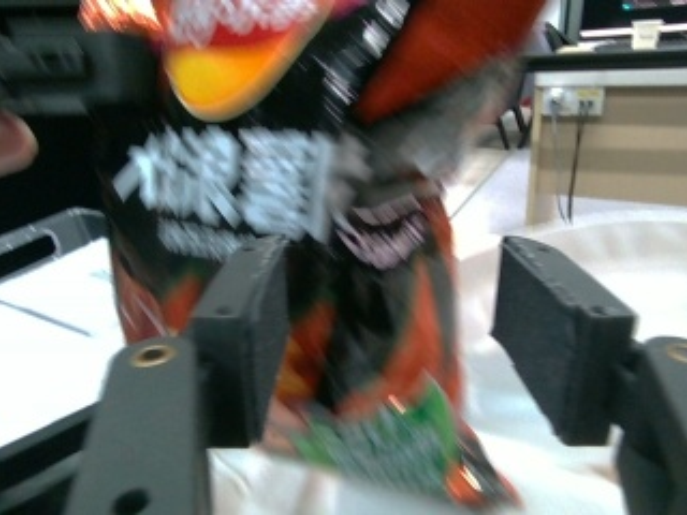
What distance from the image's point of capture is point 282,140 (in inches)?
5.49

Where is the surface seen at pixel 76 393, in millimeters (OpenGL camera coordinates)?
(-210, -108, -377)

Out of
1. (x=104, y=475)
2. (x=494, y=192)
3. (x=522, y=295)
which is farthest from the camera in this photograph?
(x=494, y=192)

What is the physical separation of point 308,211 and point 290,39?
50 mm

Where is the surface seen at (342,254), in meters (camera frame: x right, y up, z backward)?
(0.000, 0.001, -0.143)

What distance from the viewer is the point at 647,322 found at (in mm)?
221

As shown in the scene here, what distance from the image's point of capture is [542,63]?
1103 mm

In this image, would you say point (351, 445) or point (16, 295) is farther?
point (16, 295)

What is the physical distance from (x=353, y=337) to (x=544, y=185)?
61.77 inches

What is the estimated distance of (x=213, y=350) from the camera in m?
0.07

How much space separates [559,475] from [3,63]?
0.764 feet

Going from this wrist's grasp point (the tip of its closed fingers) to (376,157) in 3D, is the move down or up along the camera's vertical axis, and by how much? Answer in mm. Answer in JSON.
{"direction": "up", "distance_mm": 36}

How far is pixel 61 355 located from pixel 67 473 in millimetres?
428

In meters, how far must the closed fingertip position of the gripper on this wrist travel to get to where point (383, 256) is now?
0.03

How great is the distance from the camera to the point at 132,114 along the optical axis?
0.17 meters

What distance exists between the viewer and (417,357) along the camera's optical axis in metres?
0.15

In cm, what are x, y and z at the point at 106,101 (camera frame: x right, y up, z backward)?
(-7.7, 5.1, -15.6)

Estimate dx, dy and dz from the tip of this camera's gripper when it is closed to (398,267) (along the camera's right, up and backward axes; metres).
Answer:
(0.003, 0.003, -0.033)

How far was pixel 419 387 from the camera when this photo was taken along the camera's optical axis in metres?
0.15

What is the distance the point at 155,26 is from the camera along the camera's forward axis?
0.16m

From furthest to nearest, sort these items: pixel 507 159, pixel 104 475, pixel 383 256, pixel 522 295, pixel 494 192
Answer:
1. pixel 507 159
2. pixel 494 192
3. pixel 383 256
4. pixel 522 295
5. pixel 104 475

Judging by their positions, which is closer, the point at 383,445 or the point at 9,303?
the point at 383,445

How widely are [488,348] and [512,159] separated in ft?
9.71

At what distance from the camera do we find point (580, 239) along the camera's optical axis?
8.92 inches

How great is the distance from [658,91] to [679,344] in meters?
1.53

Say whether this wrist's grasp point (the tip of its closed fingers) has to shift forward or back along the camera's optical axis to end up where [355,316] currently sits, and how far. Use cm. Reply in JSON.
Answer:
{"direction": "forward", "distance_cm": 3.5}
